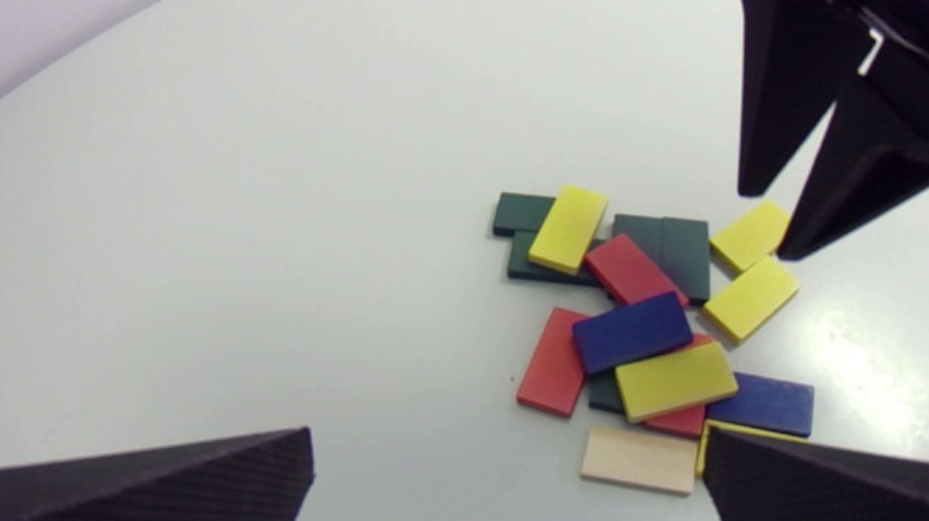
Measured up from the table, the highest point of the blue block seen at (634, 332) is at 1.8 cm.
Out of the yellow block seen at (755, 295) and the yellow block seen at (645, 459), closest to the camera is the yellow block seen at (645, 459).
